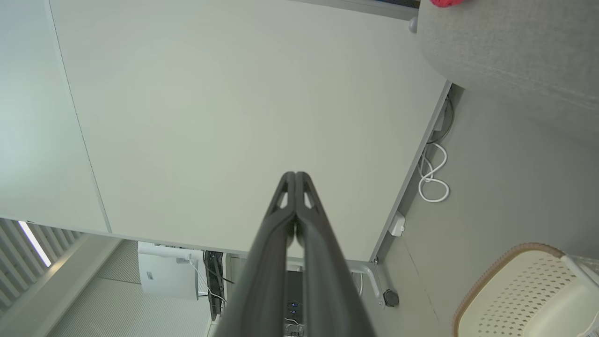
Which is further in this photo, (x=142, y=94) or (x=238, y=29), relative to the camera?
(x=142, y=94)

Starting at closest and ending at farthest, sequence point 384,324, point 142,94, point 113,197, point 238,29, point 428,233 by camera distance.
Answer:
point 238,29 < point 142,94 < point 428,233 < point 113,197 < point 384,324

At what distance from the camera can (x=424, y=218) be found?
2.648 ft

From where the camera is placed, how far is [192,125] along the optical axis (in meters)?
0.73

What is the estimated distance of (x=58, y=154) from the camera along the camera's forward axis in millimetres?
787

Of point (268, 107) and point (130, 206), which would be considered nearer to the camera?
point (268, 107)

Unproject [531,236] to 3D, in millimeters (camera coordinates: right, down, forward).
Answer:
(488, 143, 449)

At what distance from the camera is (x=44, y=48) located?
0.61 m

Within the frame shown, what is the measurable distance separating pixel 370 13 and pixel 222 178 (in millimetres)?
685

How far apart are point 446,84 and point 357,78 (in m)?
0.27

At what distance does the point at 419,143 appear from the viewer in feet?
2.51

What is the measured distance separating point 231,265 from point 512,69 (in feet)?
4.50

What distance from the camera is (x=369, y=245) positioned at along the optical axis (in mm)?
1003

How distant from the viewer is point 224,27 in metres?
0.60

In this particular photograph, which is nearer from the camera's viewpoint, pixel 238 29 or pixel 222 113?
pixel 238 29

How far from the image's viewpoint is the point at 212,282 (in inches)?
52.91

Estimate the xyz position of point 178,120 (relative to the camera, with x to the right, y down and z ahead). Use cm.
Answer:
(-37.6, -15.1, 72.2)

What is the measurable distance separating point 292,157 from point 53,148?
0.85 metres

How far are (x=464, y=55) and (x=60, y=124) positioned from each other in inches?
42.98

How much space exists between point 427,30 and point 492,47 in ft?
0.46

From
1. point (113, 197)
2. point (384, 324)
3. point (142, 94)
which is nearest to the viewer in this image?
point (142, 94)

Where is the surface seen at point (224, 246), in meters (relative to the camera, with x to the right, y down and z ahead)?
(-0.314, 0.347, 0.999)

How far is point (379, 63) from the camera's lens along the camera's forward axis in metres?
0.65
